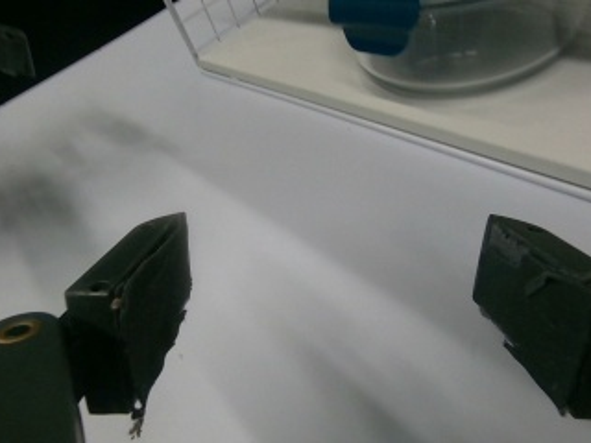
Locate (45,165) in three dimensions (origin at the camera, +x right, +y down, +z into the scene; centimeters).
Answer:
(-20.7, -4.7, 32.9)

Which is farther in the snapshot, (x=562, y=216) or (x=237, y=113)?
(x=237, y=113)

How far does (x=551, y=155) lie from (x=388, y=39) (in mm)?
92

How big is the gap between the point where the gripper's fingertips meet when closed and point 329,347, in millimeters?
66

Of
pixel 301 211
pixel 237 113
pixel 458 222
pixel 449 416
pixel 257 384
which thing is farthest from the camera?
pixel 237 113

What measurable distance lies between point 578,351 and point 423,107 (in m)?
0.18

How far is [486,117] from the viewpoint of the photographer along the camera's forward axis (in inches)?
7.99

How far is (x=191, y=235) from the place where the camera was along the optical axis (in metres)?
0.23

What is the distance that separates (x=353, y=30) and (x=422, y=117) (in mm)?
58

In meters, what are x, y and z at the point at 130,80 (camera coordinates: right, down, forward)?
(-0.164, -0.141, 0.396)

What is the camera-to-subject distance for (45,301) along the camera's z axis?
224 mm

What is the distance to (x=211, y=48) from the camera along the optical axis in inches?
14.05

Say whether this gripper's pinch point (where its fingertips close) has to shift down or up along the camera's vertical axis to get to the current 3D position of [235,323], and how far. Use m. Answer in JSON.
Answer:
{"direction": "down", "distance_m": 0.040}

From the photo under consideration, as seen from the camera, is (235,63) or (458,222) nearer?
(458,222)

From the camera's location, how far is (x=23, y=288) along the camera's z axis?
0.24 m

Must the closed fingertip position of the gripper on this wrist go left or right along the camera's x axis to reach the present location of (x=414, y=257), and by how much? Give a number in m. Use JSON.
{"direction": "right", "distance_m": 0.044}

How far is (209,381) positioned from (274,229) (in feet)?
0.27

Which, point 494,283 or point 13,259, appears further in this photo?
point 13,259

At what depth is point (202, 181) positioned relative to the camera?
25.6cm

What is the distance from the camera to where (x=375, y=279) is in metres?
0.18

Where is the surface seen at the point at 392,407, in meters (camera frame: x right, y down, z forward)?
(0.034, 0.065, 0.141)

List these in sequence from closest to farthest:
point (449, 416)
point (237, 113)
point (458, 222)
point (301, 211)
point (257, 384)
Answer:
point (449, 416) < point (257, 384) < point (458, 222) < point (301, 211) < point (237, 113)

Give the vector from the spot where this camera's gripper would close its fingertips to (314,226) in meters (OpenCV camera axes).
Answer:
(0.002, -0.004, 0.093)

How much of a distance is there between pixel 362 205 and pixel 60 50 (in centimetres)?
50.4

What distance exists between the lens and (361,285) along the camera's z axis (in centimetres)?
17.6

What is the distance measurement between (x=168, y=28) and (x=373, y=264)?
1.362 feet

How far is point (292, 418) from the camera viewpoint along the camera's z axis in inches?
5.81
